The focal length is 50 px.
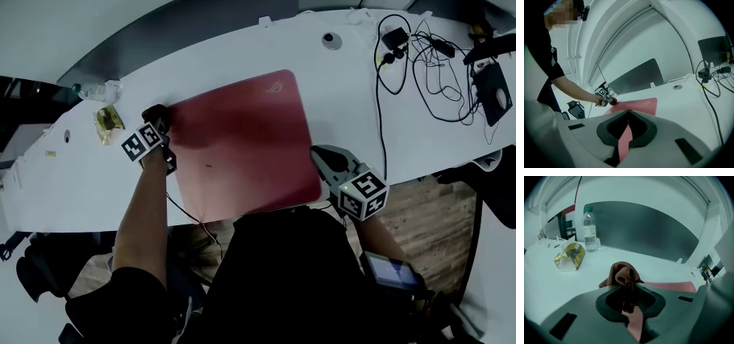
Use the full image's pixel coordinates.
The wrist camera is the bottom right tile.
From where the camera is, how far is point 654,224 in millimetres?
198

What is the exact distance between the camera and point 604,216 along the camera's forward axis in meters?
0.19

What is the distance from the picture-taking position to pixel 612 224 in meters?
0.22

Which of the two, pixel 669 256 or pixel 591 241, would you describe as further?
pixel 669 256

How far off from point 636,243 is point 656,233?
0.12m

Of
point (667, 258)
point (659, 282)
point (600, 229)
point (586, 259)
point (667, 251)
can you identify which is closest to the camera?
point (659, 282)

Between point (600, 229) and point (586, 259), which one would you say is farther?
point (600, 229)

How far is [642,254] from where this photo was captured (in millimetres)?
314

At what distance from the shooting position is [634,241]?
0.876 ft

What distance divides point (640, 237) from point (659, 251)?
15.0cm

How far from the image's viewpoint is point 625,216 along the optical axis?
0.620 feet

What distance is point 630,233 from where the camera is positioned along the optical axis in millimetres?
240

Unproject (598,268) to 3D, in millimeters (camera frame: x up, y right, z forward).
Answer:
(-35, -118, 181)

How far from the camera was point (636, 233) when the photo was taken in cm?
23.9

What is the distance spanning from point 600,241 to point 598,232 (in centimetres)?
5.4

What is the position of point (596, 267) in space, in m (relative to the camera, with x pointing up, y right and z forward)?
(-0.031, -0.126, 0.183)

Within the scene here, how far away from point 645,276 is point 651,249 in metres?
0.17

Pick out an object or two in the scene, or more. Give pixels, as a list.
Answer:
- yellow snack packet (571,257)
- water bottle (589,230)
- cloth (623,273)
